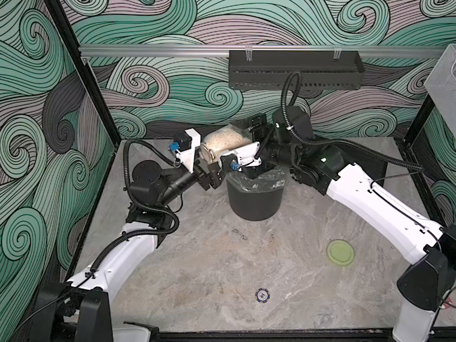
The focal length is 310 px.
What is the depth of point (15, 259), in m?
0.744
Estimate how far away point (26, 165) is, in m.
0.785
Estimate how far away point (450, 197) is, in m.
1.040
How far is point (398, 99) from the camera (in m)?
1.136
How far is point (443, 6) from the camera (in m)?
0.884
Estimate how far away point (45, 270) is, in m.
0.848
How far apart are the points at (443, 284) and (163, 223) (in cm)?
49.7
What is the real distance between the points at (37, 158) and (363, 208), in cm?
82.2
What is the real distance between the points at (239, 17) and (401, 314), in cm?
85.4
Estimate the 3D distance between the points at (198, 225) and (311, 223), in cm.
36.7
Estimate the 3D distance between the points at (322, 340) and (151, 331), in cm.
42.4
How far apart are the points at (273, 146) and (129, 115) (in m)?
0.775
